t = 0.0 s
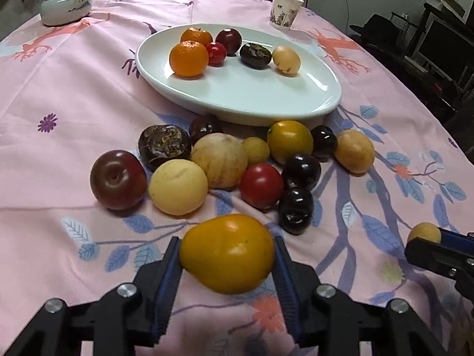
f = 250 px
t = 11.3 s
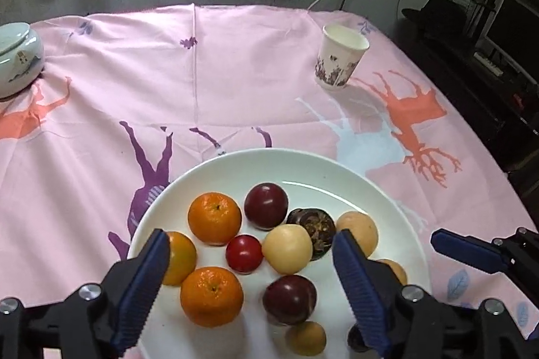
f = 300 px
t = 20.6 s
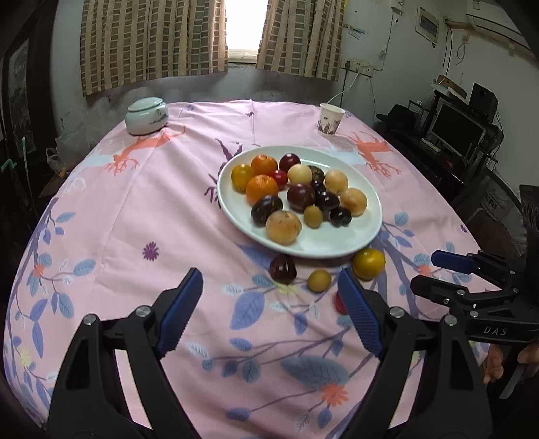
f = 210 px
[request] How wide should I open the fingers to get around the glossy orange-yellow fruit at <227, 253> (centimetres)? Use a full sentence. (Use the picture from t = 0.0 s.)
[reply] The real-world width of the glossy orange-yellow fruit at <227, 253> is close to 4.2 centimeters.
